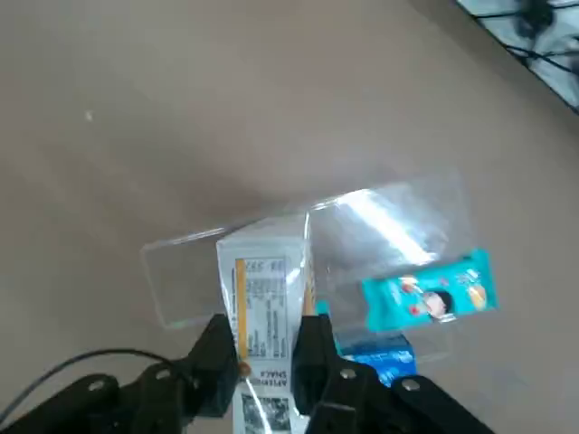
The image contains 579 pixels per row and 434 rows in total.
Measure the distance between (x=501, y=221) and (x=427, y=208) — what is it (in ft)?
0.63

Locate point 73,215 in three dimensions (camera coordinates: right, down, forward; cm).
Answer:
(-29.6, -0.7, 47.0)

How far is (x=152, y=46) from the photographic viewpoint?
0.45 meters

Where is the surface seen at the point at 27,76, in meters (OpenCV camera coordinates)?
(-0.350, -0.191, 0.459)

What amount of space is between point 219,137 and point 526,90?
391 mm

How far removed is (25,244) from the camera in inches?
18.71

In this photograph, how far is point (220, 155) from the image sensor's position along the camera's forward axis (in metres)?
0.46

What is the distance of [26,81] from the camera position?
1.508 feet

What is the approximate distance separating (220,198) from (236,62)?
0.17m

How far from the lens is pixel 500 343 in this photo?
18.00 inches

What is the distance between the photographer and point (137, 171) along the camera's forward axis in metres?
0.46

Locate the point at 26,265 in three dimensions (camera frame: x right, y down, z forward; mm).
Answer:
(-366, 62, 477)

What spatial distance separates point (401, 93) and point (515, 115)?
0.477 feet

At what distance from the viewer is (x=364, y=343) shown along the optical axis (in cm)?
40.6

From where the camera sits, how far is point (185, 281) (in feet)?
1.54

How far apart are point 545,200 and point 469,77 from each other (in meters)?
0.18

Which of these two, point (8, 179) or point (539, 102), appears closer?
point (539, 102)

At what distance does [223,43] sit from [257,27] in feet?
0.15

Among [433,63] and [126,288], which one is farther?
[126,288]

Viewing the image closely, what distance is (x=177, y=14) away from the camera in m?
0.45
